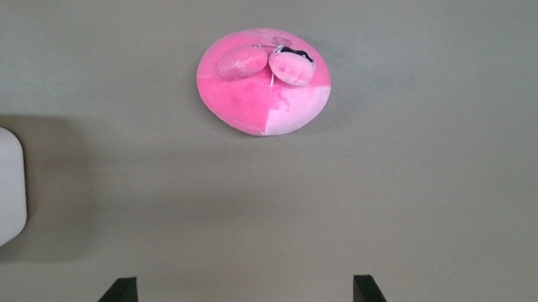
How much more forward travel do the fingers need to be level with the pink plush toy at column 262, row 79 (cm)? Say it as you would aloud.
Thirty centimetres
Which way in the onboard image, up or down, gets the tool pointing at the pink plush toy at column 262, row 79?
Up
